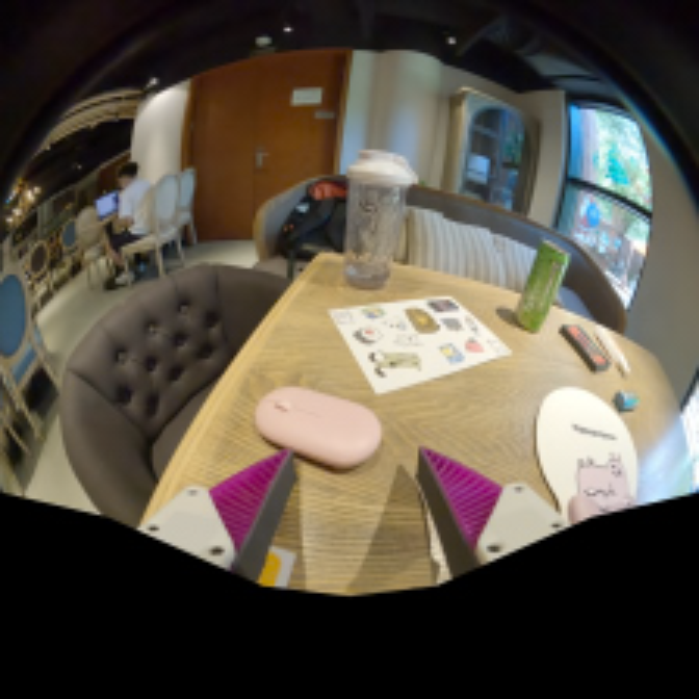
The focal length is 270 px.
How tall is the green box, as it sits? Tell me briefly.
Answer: As it sits, the green box is 0.135 meters tall.
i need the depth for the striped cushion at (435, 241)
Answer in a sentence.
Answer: The photo places the striped cushion at (435, 241) at a depth of 1.051 meters.
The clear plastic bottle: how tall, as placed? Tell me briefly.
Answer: The clear plastic bottle rises 0.204 meters from the table.
